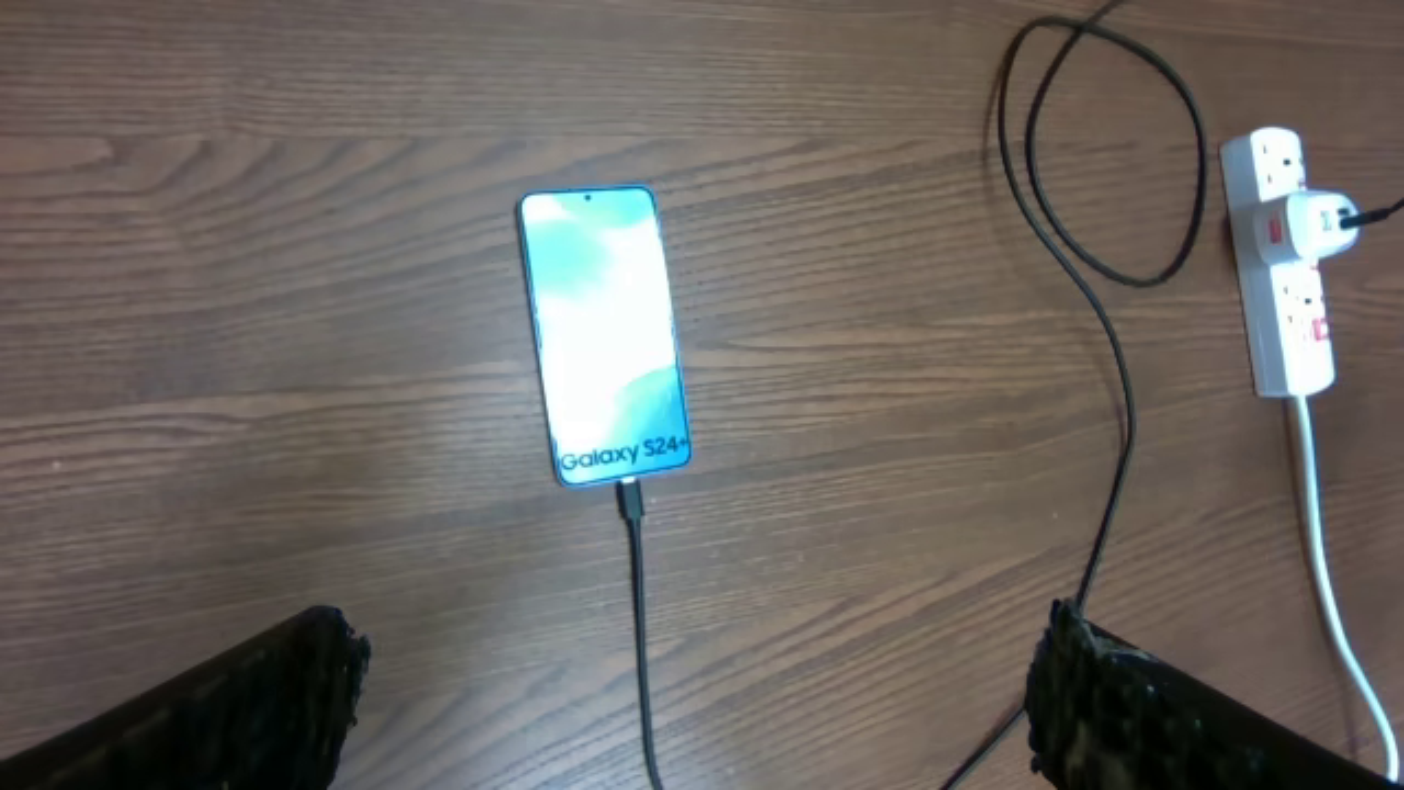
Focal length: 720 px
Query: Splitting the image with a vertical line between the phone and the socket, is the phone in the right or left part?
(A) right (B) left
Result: B
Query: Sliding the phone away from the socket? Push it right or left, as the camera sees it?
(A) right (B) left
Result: B
